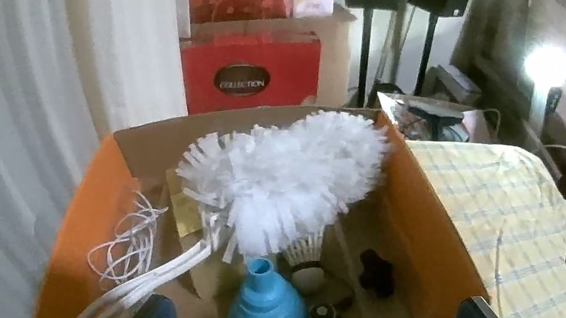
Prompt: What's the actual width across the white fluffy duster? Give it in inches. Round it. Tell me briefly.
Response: I'd say 4 inches.

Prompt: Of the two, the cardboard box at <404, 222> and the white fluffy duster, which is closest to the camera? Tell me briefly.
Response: The white fluffy duster is closest.

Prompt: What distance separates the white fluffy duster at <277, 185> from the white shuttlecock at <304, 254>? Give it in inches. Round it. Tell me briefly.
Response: Approximately 3 inches.

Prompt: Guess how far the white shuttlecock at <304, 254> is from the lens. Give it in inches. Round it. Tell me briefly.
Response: Roughly 11 inches from the viewpoint.

